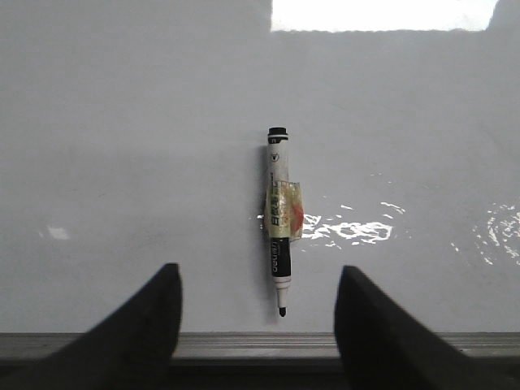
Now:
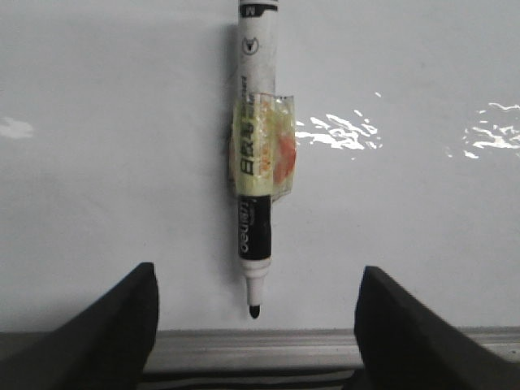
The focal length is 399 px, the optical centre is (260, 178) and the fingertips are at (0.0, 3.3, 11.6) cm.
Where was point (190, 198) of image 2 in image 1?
[241, 245]
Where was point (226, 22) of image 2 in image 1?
[261, 145]
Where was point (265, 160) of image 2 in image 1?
[285, 217]
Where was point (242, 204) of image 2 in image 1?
[273, 243]
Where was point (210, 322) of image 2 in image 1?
[254, 326]
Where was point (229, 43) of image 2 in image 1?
[263, 155]
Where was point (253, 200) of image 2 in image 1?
[279, 240]
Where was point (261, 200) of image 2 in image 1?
[284, 240]
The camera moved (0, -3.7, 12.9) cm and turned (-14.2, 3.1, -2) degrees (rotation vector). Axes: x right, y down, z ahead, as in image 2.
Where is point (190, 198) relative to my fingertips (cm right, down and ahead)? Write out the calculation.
Same point in image 1: (241, 245)
Lens distortion: small
Without the rotation = (241, 245) rotated by (14.2, -3.1, 2) degrees = (219, 144)
Parallax in y = 144 − 198 = -54 px
Pixels from centre = 144 − 178 = -34 px
Depth = (focal length × move down − pixels from centre × move ahead) / parallax = (399 × (-3.7) − (-34) × 12.9) / (-54) = (-1476.3 − (-438.6)) / (-54) = -1037.7 / (-54) = 19.2 cm
Right of the camera = (x − centre x) × depth / focal length = (190 − 260) × 19.2 / 399 = -3.4 cm
Down from the camera = (y − centre y) × depth / focal length = (198 − 178) × 19.2 / 399 = 1.0 cm
From the fingertips = (right, down, depth) − fingertips = (-3.4, 1.0, 19.2) − (0.0, 3.3, 11.6) = (-3.4, -2.3, 7.6) cm
Would closing now pinch that exact spot? no
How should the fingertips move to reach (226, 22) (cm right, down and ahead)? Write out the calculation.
Same point in image 1: (261, 145)
Lens distortion: small, but the point shifts too little to triangulate reliably
Depth by eye ≈ 17.5 cm
Right of the camera = (x − centre x) × depth / focal length = (226 − 260) × 17.5 / 399 = -1.5 cm
Down from the camera = (y − centre y) × depth / focal length = (22 − 178) × 17.5 / 399 = -6.8 cm
From the fingertips = (right, down, depth) − fingertips = (-1.5, -6.8, 17.5) − (0.0, 3.3, 11.6) = (-1.5, -10.1, 5.9) cm
Would closing now pinch that exact spot? no
